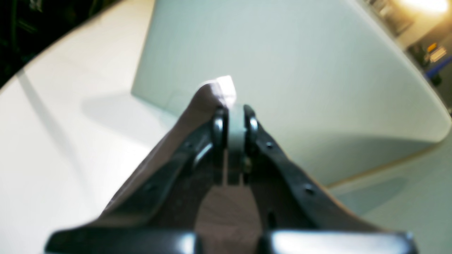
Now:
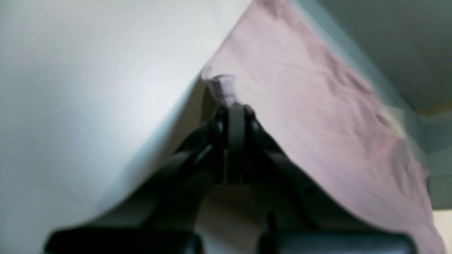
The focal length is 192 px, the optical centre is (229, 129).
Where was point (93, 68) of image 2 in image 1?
out of view
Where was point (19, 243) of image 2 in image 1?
out of view
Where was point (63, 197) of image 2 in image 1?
out of view
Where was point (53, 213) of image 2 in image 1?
out of view
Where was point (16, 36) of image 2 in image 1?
out of view
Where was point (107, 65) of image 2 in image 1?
out of view
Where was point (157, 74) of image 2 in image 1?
out of view
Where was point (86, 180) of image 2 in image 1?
out of view
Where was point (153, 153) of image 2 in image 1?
out of view
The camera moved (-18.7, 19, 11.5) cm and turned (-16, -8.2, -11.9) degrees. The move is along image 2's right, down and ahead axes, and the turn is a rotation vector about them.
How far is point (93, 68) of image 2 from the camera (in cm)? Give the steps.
Match in image 1: out of view, so can't triangulate
Depth by eye: about 20.6 cm
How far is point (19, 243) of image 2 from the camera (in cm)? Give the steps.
Match in image 1: out of view, so can't triangulate
Depth by eye: about 14.3 cm
